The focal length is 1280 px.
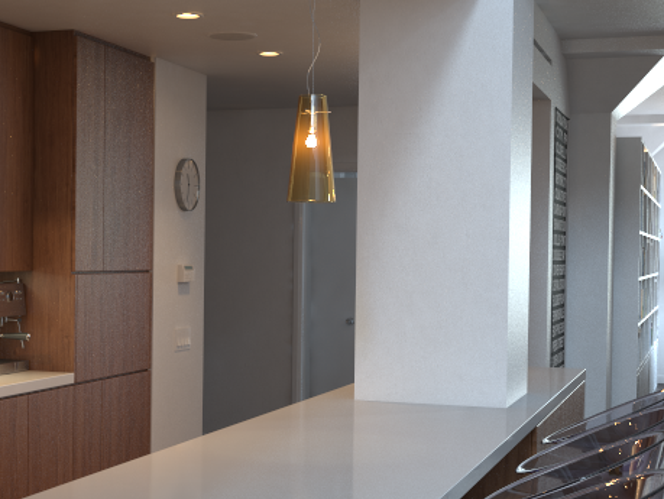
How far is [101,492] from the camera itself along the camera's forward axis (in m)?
3.05

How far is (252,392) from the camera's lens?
371 inches

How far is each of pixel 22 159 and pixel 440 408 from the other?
7.85ft

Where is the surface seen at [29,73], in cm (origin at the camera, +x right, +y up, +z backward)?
(-145, 85, -606)

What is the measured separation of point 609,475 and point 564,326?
22.9 ft

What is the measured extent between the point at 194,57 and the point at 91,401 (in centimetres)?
197

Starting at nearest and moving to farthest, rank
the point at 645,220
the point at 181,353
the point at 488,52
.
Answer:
the point at 488,52
the point at 181,353
the point at 645,220

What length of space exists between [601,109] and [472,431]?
614 centimetres

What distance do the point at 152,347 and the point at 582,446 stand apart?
10.8 ft

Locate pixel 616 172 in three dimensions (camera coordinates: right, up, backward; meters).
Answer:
(2.28, 0.61, -10.63)

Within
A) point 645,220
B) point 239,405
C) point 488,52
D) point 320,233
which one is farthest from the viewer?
point 645,220

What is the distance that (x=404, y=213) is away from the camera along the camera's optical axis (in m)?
5.12

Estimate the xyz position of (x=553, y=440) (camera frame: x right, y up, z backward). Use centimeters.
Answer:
(77, -67, -459)

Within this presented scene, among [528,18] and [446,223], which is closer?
[446,223]

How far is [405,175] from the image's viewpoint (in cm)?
511

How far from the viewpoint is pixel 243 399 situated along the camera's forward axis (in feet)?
31.0

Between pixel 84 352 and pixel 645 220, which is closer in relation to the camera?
pixel 84 352

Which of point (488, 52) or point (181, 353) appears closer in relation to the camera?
point (488, 52)

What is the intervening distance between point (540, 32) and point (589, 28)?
811 mm

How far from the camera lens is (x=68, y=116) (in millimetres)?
6053

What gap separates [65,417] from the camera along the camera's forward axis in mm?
5959

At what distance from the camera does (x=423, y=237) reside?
16.7 feet

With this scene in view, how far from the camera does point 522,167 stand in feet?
17.5
